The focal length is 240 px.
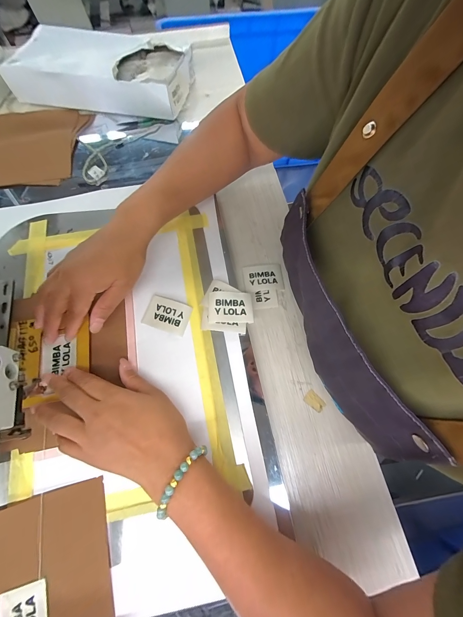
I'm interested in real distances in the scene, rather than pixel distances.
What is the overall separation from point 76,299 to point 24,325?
3.89 inches

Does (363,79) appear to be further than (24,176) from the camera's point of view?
No

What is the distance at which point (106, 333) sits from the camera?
0.300 meters

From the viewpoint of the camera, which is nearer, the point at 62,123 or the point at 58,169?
the point at 58,169

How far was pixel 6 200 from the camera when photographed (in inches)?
15.04

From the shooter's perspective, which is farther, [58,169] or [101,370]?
[58,169]

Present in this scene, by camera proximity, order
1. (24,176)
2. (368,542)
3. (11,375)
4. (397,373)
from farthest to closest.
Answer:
1. (24,176)
2. (368,542)
3. (11,375)
4. (397,373)

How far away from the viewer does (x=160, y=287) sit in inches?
12.99

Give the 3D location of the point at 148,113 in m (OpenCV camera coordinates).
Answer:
(-0.149, -0.353, 0.439)

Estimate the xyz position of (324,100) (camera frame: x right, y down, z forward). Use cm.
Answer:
(8.9, -19.8, 23.2)

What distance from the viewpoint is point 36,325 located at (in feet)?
0.992

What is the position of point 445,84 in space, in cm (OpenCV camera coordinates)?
(13.4, -14.0, 15.3)

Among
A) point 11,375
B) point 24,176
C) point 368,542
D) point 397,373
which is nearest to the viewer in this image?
point 397,373

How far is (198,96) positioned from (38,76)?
27.3 cm

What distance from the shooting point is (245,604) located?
17.4 cm

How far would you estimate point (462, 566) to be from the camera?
0.163 metres

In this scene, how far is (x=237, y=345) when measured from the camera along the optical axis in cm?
30.9

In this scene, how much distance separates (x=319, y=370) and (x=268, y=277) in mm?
154

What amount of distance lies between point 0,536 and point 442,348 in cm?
41.6

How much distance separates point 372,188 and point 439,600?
0.285 m

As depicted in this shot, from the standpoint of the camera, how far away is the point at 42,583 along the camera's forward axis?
22.9 cm

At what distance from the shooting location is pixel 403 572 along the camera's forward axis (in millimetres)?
250

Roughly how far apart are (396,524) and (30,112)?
33.22 inches
